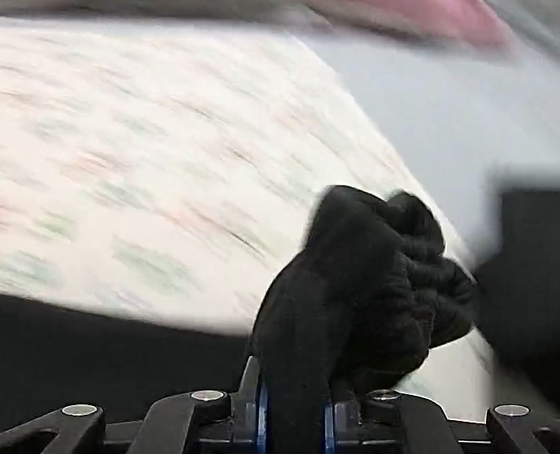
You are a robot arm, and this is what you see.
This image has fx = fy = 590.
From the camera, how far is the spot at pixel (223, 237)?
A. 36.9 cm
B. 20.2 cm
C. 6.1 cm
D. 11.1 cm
A
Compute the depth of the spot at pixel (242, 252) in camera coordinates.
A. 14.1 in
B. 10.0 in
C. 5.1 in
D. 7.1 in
A
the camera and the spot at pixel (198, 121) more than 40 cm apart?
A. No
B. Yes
B
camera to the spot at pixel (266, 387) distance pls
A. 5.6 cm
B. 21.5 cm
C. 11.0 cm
C
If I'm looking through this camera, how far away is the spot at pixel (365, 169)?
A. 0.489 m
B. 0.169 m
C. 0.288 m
A
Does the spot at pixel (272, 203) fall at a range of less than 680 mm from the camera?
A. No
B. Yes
B
